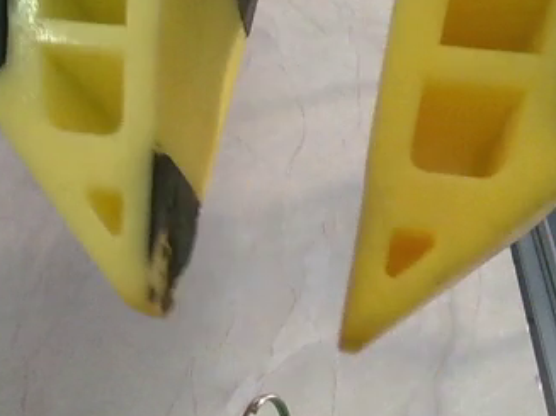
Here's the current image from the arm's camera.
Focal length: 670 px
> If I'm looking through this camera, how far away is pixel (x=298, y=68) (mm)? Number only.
508
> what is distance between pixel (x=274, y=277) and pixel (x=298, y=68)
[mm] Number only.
206
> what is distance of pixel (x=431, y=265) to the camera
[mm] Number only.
75
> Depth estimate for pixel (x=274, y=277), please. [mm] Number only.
358
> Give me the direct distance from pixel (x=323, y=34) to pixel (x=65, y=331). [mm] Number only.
321
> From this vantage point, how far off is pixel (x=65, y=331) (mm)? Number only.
340
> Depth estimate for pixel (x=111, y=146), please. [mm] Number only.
79
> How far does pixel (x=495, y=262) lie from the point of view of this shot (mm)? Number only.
354
